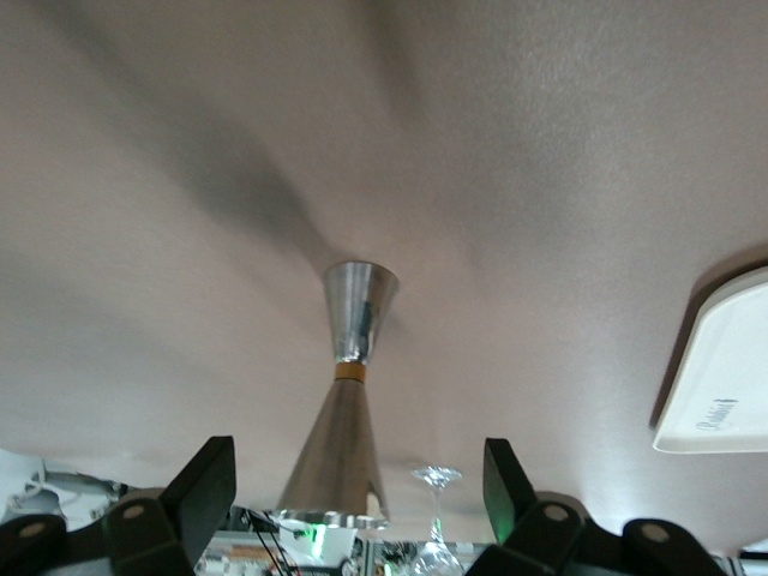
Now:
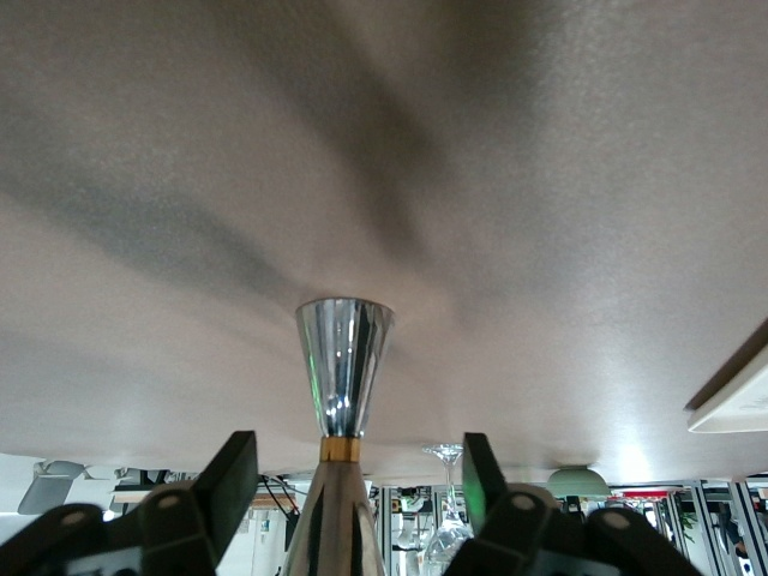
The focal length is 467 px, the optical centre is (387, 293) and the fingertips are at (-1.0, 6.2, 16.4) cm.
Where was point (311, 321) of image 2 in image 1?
[334, 282]
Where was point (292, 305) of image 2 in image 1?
[320, 265]
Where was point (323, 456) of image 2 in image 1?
[337, 377]
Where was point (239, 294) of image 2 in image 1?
[275, 242]
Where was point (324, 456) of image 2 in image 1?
[338, 376]
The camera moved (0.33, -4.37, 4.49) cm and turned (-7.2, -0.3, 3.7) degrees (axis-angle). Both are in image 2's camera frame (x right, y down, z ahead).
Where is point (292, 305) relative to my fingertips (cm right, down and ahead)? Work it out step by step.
Same point in image 1: (320, 265)
Lens distortion: small
With the camera's turn undone = (320, 265) rotated by (7.2, 0.3, -3.7) degrees = (318, 210)
Parallax in y = 210 − 305 = -95 px
Pixels from centre = 210 − 293 = -83 px
Depth = (focal length × move down − pixels from centre × move ahead) ÷ parallax = (467 × (-4.37) − (-83) × 4.49) ÷ (-95) = (-2040.79 − (-372.67)) ÷ (-95) = -1668.12 ÷ (-95) = 17.6 cm
Right of the camera = (x − centre x) × depth ÷ focal length = (292 − 387) × 17.6 ÷ 467 = -3.6 cm
Down from the camera = (y − centre y) × depth ÷ focal length = (305 − 293) × 17.6 ÷ 467 = 0.5 cm
Offset = (right, down, depth) − fingertips = (-3.6, 0.5, 17.6) − (-1.0, 6.2, 16.4) = (-2.6, -5.7, 1.2) cm
Between the fingers? no
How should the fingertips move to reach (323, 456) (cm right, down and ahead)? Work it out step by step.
Same point in image 1: (337, 377)
Lens distortion: small
With the camera's turn undone = (337, 377) rotated by (7.2, 0.3, -3.7) degrees = (344, 320)
Parallax in y = 320 − 456 = -136 px
Pixels from centre = 320 − 293 = 27 px
Depth = (focal length × move down − pixels from centre × move ahead) ÷ parallax = (467 × (-4.37) − 27 × 4.49) ÷ (-136) = (-2040.79 − 121.23) ÷ (-136) = -2162.02 ÷ (-136) = 15.9 cm
Right of the camera = (x − centre x) × depth ÷ focal length = (323 − 387) × 15.9 ÷ 467 = -2.2 cm
Down from the camera = (y − centre y) × depth ÷ focal length = (456 − 293) × 15.9 ÷ 467 = 5.5 cm
Offset = (right, down, depth) − fingertips = (-2.2, 5.5, 15.9) − (-1.0, 6.2, 16.4) = (-1.2, -0.7, -0.5) cm
Between the fingers? yes
